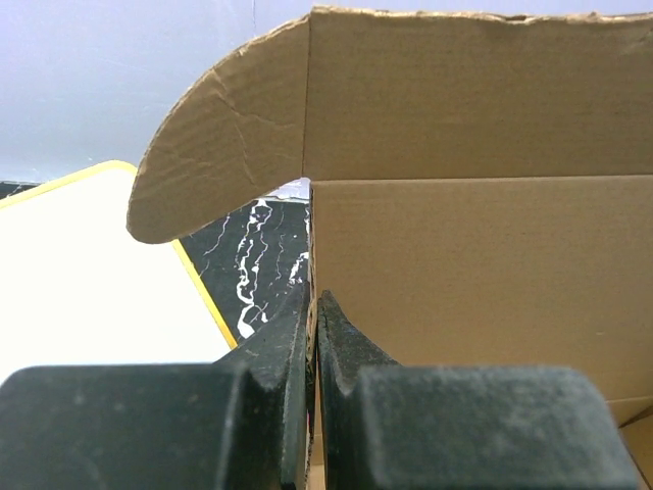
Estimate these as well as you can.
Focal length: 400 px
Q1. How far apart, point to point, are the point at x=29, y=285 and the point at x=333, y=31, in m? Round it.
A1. About 0.28 m

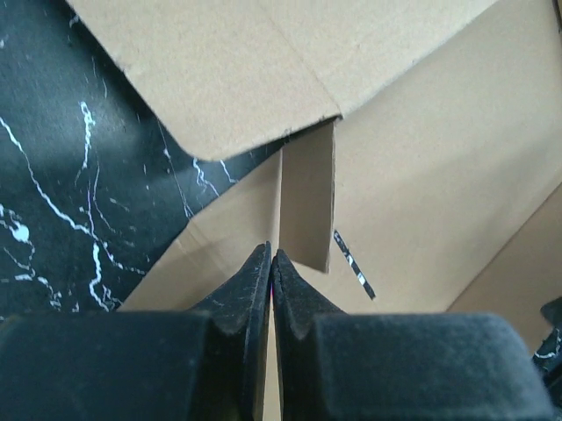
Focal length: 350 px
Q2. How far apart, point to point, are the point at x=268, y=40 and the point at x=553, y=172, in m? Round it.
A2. About 0.30 m

